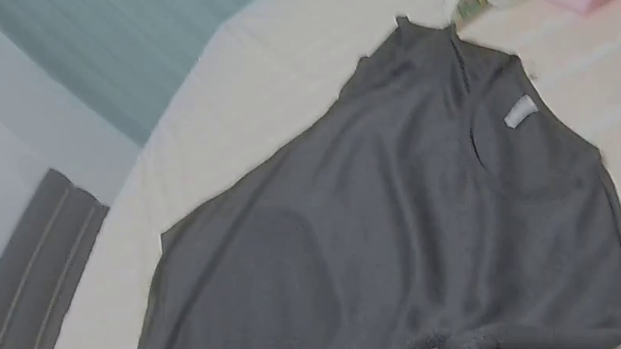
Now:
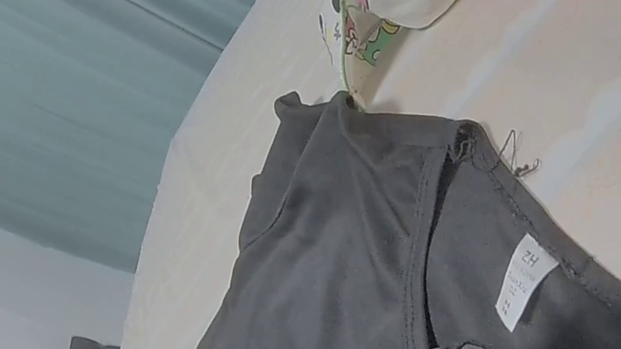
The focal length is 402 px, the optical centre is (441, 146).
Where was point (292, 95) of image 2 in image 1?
[405, 17]
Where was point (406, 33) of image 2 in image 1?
[490, 6]
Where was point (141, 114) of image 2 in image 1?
out of view
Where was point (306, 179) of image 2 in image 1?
[413, 60]
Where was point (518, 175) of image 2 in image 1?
[530, 78]
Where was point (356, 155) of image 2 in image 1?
[452, 53]
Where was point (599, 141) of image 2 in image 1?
[566, 73]
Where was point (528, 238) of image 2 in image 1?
[527, 98]
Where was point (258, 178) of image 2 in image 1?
[367, 57]
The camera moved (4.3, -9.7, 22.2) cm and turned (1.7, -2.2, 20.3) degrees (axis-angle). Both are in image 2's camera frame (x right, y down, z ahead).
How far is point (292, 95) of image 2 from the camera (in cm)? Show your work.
Same point in image 1: (405, 17)
Lens distortion: small
Corrected for the turn = (405, 17) rotated by (-1.7, 2.2, -20.3) degrees = (381, 48)
Parallax in x = 381 - 292 = 89 px
Pixels from centre = 381 - 441 = -60 px
Depth = (focal length * move right - pixels from centre * move ahead) / parallax = (402 * 4.3 - (-60) * 22.2) / 89 = (1728.6 - (-1332)) / 89 = 3060.6 / 89 = 34.4 cm
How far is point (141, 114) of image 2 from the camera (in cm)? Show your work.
Same point in image 1: out of view, so can't triangulate
Depth ~ 156.2 cm
